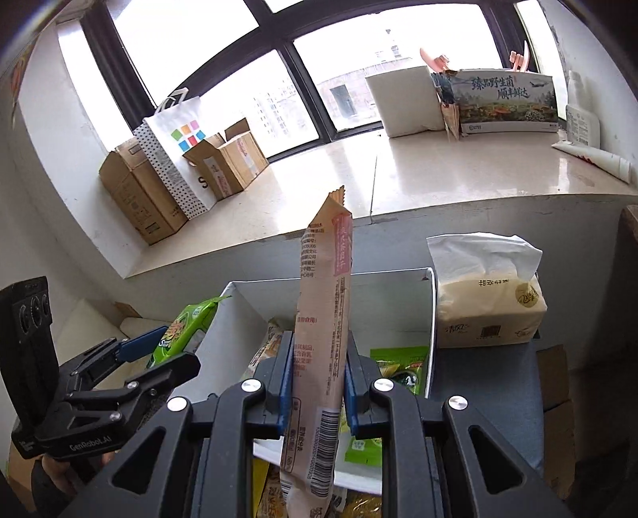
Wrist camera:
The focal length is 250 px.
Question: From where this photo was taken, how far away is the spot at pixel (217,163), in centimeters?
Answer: 66.0 cm

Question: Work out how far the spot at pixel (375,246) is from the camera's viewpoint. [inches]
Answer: 13.9 in

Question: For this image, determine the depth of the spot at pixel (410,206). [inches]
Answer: 11.8 in

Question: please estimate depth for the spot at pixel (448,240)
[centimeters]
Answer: 22.6 cm

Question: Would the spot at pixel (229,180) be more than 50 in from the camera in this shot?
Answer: no

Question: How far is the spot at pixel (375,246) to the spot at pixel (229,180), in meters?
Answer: 0.563 m

